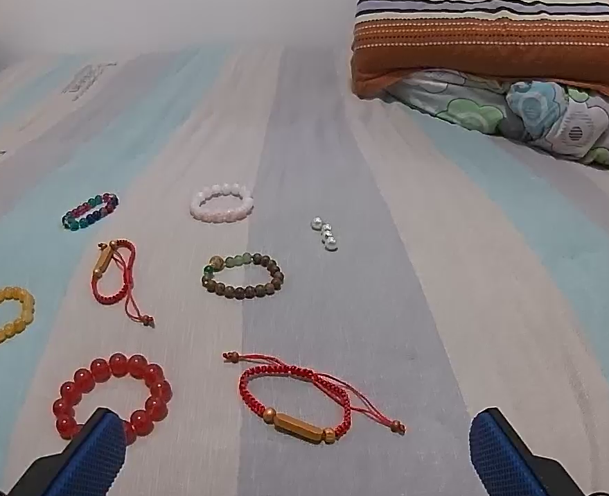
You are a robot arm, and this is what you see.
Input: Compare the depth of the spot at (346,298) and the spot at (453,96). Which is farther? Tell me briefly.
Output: The more distant is the spot at (453,96).
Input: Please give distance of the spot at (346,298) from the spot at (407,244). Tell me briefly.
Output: roughly 10.9 centimeters
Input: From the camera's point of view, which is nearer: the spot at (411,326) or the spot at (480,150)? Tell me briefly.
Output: The closer one is the spot at (411,326).
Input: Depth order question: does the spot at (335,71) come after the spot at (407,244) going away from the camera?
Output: yes
